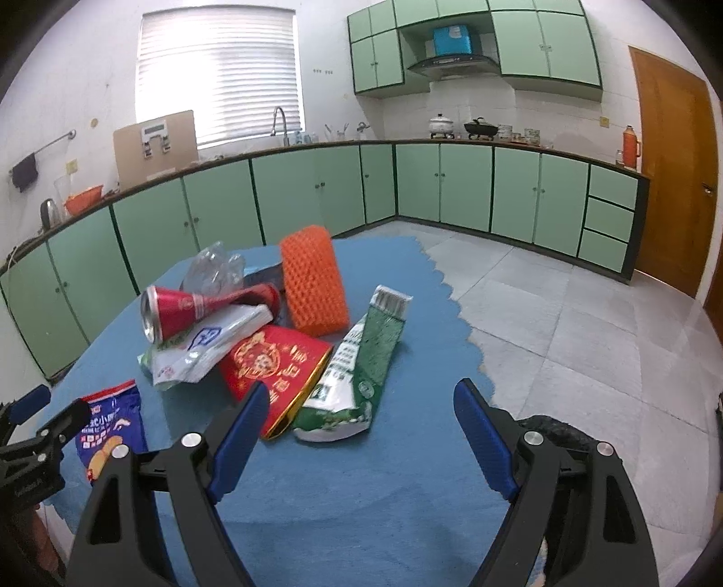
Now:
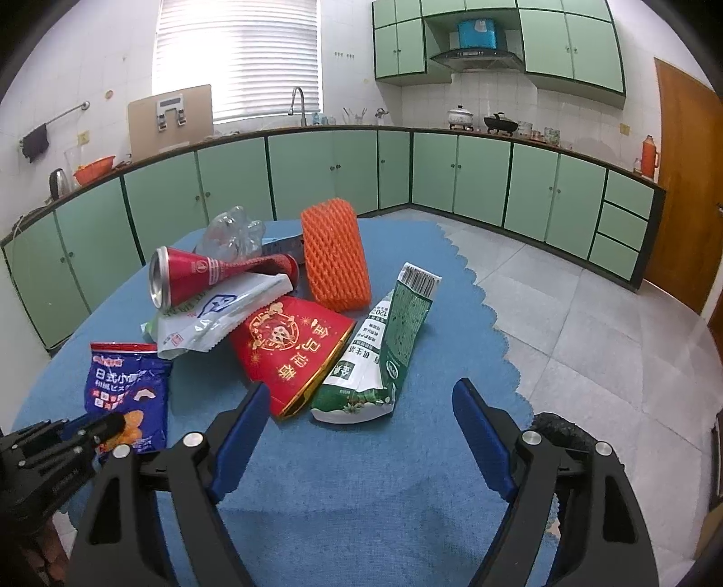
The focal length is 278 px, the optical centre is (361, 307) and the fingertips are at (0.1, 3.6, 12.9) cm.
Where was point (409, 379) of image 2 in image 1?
[385, 395]
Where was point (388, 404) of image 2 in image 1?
[363, 422]
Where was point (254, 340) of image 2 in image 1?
[239, 369]
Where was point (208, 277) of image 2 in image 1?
[195, 313]
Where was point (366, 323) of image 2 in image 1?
[341, 347]
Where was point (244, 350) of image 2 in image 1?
[230, 379]
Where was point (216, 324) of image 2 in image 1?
[204, 356]
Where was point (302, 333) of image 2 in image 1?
[282, 359]
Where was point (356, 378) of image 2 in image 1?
[332, 399]
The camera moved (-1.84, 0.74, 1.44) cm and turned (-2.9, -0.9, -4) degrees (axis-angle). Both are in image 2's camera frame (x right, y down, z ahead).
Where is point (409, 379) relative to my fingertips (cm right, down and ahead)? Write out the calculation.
Same point in image 1: (385, 395)
Lens distortion: small
With the camera's turn undone = (385, 395) rotated by (2.9, 0.9, 4) degrees = (383, 381)
Disparity in x = 383 - 409 = -26 px
Pixels from centre = 383 - 361 = 22 px
Depth = (focal length * move right - pixels from centre * move ahead) / disparity = (278 * (-1.84) - 22 * 1.44) / (-26) = (-511.52 - 31.68) / (-26) = -543.2 / (-26) = 20.9 cm
Right of the camera ~ 3.7 cm
Down from the camera ~ 5.6 cm
From the fingertips = (right, down, depth) - fingertips = (3.7, 5.6, 20.9) - (0.1, 3.6, 12.9) = (3.6, 2.0, 8.0) cm
Between the fingers? no
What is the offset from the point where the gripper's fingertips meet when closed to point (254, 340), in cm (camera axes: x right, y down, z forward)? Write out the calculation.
Same point in image 1: (239, 369)
Lens distortion: too large to triangulate
Depth by eye ~ 18.6 cm
Right of the camera ~ -7.6 cm
Down from the camera ~ 2.3 cm
From the fingertips = (right, down, depth) - fingertips = (-7.6, 2.3, 18.6) - (0.1, 3.6, 12.9) = (-7.7, -1.3, 5.7) cm
Between the fingers? no
